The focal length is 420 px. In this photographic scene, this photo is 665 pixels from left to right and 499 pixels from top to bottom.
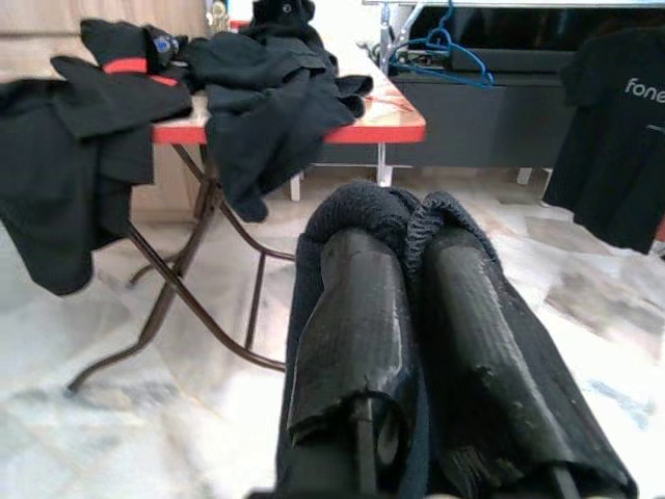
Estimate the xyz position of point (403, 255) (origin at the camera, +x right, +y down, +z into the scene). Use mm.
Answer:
(13, 2, 78)

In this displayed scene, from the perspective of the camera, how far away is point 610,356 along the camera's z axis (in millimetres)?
1158

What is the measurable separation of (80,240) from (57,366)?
80.0 cm

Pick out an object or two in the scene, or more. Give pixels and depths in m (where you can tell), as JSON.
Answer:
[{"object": "black T-shirt", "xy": [612, 136]}, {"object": "blue hanger", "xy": [446, 47]}, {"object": "cloth", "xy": [410, 218], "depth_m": 0.082}]

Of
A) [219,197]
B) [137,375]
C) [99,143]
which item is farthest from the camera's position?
[137,375]

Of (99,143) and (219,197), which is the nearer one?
(99,143)

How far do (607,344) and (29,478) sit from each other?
1447 mm

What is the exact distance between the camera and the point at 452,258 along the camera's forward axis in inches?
2.82

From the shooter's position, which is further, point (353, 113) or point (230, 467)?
point (230, 467)

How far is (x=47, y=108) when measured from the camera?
0.441m

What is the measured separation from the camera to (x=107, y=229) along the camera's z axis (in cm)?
50.3

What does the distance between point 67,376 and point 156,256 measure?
515 mm

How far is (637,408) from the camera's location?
1013mm

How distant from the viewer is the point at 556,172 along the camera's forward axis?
56.04 inches

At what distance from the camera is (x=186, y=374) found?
1065 millimetres

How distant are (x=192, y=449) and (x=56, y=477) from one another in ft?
0.853

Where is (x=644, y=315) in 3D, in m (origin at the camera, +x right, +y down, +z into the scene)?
(0.976, 0.223, 1.310)

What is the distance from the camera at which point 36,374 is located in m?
1.053
